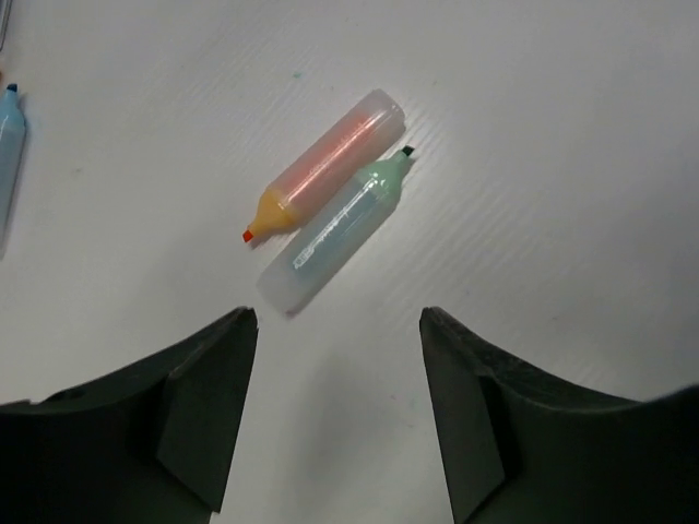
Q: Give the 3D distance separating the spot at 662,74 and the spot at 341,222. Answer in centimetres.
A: Approximately 17.3 cm.
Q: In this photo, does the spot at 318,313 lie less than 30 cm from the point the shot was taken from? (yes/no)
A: Yes.
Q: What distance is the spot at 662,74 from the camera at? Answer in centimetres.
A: Approximately 20.7 cm.
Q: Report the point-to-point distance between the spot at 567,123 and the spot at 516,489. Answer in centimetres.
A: Approximately 19.6 cm.
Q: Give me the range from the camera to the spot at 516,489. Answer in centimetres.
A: Approximately 6.7 cm.
